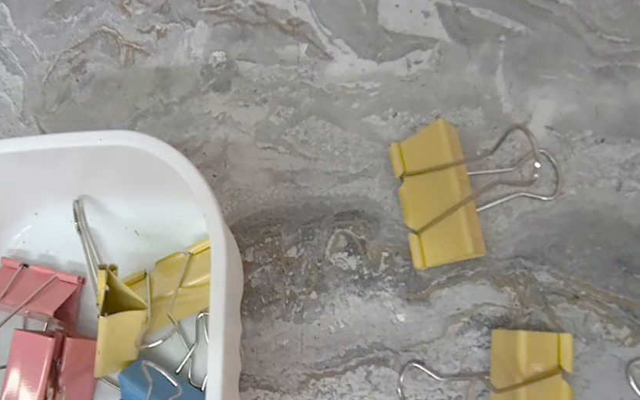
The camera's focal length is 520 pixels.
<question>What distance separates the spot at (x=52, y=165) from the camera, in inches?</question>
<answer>Roughly 8.3 in.</answer>
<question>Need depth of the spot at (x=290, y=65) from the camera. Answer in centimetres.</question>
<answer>Its depth is about 25.9 cm.</answer>
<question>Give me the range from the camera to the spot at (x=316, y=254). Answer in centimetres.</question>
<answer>Somewhere near 23.8 cm.</answer>
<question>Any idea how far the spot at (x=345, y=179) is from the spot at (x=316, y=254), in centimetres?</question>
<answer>They're about 3.4 cm apart.</answer>
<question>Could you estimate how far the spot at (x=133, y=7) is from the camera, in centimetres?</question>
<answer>27.9 cm from the camera.</answer>
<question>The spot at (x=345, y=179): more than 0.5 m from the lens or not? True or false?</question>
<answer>False</answer>
